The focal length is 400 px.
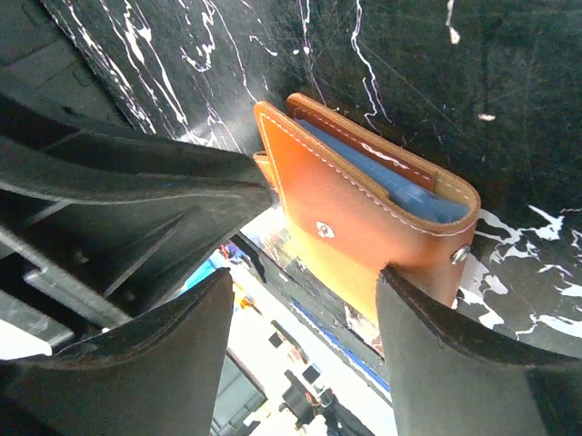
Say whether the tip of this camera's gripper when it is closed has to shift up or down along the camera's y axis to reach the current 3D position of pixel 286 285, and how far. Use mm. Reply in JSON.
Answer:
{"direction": "down", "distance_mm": 48}

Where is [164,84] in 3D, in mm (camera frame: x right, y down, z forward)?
(-76, -80, 240)

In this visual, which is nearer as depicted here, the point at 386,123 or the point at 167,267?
the point at 386,123

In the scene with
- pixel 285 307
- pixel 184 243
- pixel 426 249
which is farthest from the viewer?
pixel 285 307

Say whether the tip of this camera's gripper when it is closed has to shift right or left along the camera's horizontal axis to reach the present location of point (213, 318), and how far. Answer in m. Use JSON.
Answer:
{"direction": "left", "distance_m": 0.028}

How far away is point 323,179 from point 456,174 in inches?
1.63

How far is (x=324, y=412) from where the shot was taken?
103.4 cm

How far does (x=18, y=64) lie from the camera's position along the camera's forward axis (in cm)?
35.3

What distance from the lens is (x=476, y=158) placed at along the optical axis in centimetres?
8.9

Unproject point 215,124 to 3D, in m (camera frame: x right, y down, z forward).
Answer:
(-0.041, -0.051, 0.217)

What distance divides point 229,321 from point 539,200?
102mm

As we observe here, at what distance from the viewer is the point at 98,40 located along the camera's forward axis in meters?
0.29

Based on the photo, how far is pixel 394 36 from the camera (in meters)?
0.08

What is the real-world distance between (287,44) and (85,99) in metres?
0.35

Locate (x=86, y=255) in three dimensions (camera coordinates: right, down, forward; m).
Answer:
(-0.077, 0.014, 0.152)

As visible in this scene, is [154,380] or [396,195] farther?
[396,195]

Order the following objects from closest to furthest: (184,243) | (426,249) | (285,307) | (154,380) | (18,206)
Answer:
1. (154,380)
2. (426,249)
3. (18,206)
4. (184,243)
5. (285,307)

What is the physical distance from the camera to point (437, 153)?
9.8 centimetres

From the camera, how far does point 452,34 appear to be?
7.3 centimetres

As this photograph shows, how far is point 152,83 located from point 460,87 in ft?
0.74

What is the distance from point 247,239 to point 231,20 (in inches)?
11.46

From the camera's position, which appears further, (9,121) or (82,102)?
(82,102)

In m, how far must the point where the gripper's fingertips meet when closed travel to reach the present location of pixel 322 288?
0.15

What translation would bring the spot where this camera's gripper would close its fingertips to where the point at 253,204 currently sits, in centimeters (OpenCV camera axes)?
(-2.2, -2.6, 2.7)

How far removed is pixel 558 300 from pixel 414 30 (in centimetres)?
7.7

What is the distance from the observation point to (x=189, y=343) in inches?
3.74

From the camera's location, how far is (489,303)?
4.96 inches
